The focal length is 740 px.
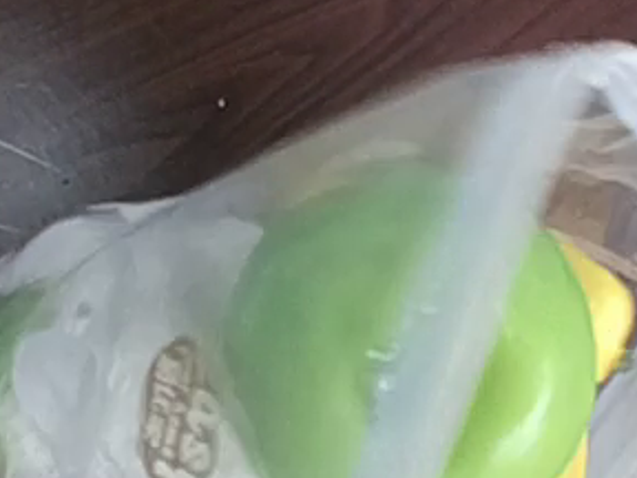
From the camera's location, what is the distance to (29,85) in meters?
0.293

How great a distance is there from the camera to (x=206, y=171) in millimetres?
331

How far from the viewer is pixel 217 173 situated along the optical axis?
334mm

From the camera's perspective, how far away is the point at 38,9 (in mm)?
295

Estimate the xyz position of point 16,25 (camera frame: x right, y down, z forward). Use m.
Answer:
(-0.130, -0.089, 0.290)

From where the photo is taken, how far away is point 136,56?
317 mm

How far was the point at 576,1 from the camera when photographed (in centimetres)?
46.9

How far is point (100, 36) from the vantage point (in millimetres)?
309

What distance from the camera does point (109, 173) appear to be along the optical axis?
30.9cm

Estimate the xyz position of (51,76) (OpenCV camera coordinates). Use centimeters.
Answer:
(-11.4, -6.8, 29.8)

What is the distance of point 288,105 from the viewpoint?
0.354 metres
